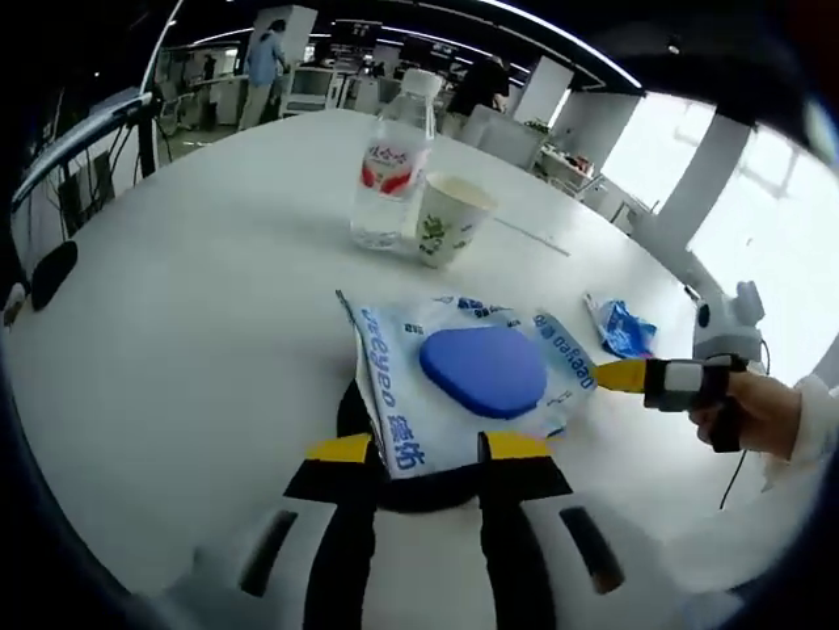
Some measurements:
will need to grip the paper cup, how wide is it
Round it. Say it as you would aloud.
=> Six centimetres
how far away is the paper cup from the camera in this shot
Round it. Say it as you would aloud.
=> Twenty-three centimetres
